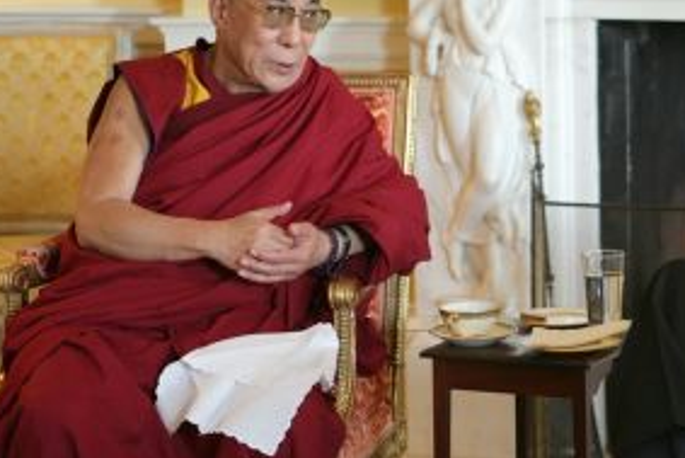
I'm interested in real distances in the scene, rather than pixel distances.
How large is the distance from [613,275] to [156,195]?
2.84 feet

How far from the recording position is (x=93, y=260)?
404cm

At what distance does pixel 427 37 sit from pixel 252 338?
1672 millimetres

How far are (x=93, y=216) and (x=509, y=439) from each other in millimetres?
1630

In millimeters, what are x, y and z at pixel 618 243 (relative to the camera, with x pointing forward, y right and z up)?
(5232, 648, -34)

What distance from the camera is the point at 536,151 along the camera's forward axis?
528 cm

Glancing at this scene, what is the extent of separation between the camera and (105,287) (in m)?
3.98

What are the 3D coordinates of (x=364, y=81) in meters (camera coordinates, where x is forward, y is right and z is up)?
(4.47, 0.04, 0.30)

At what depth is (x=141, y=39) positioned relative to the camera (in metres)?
6.06

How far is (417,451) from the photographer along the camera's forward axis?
5.44 meters

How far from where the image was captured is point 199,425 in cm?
371

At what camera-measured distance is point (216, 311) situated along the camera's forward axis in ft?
13.0

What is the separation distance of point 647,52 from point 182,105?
66.7 inches

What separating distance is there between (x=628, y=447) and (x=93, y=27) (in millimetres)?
2914

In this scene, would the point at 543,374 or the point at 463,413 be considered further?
the point at 463,413

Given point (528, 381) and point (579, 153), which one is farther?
point (579, 153)

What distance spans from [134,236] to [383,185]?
46 cm

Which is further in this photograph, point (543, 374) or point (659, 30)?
point (659, 30)

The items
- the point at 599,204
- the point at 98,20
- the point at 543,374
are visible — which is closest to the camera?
the point at 543,374

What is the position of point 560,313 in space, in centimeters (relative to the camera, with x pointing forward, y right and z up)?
(422, 41, -16)

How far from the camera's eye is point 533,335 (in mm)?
4115

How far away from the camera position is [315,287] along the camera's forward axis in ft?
13.2

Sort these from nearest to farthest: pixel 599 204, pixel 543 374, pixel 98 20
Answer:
pixel 543 374 < pixel 599 204 < pixel 98 20
